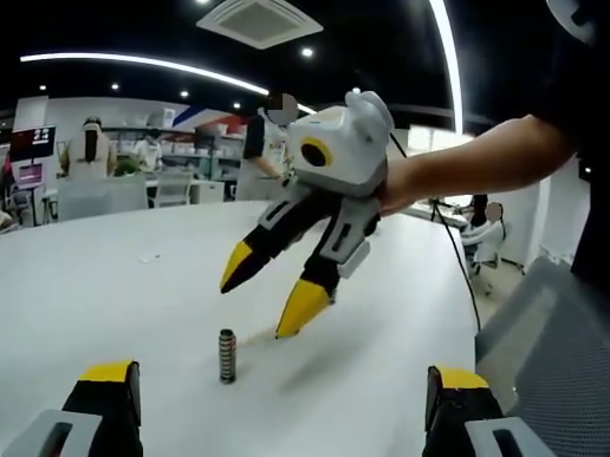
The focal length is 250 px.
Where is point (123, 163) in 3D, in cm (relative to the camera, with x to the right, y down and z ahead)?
(-239.3, -93.9, 262.3)

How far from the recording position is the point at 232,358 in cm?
19.0

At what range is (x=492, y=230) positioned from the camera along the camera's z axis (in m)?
2.386

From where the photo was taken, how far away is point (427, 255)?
2.450ft

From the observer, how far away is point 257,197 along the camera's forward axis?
5.567 feet

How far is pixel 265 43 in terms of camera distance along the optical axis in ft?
7.742

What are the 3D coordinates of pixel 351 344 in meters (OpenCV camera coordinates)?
(0.059, 0.140, 0.279)

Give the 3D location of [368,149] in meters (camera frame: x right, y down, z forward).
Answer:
(0.048, -0.060, 0.178)

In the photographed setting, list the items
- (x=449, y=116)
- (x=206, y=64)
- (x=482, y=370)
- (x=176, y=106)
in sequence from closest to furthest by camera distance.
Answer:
(x=482, y=370) → (x=206, y=64) → (x=449, y=116) → (x=176, y=106)

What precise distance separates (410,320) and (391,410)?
0.188m

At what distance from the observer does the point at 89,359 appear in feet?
0.518

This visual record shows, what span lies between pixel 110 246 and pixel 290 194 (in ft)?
1.727

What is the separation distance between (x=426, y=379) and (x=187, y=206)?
47.29 inches

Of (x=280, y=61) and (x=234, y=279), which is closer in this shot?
(x=234, y=279)

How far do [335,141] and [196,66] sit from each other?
14.436 ft

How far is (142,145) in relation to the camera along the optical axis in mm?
3099

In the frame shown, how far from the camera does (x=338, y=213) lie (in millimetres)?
210

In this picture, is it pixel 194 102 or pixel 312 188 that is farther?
pixel 194 102

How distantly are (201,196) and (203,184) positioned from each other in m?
0.161

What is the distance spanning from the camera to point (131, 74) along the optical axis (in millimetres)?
3278

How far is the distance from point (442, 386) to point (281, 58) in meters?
4.493

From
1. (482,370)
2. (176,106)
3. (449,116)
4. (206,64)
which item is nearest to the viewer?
(482,370)

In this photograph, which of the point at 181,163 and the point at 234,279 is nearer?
the point at 234,279
